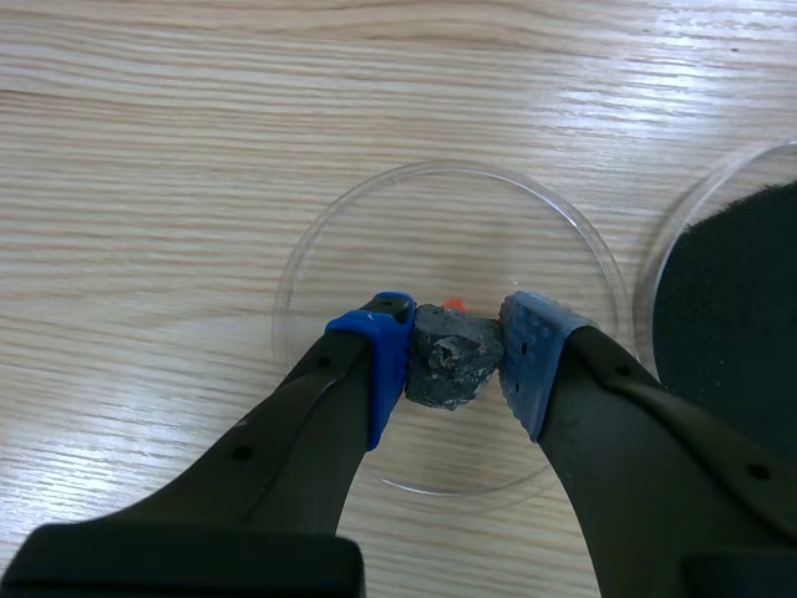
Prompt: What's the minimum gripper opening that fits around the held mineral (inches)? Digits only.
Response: 0.9

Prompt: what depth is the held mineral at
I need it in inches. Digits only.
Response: 5.1

